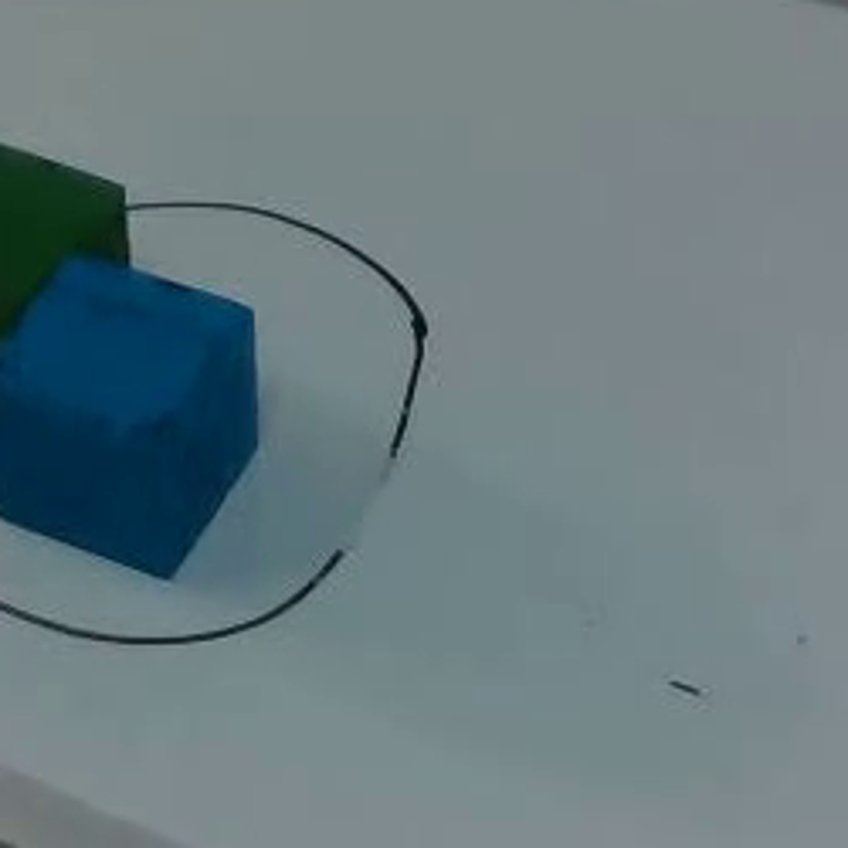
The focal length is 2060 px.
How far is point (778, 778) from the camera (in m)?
0.45
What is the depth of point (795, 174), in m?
0.58
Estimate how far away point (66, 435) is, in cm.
46.9
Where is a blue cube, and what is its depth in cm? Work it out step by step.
Location: (120, 395)
Edge pixels: (68, 540), (164, 279)
Apparent size = √((164 - 68)² + (540 - 279)²) = 278 px
Real size ≈ 6.7 cm
Distance from the camera = focal length × real size / apparent size = 2060 × 6.7 / 278 = 49.6 cm
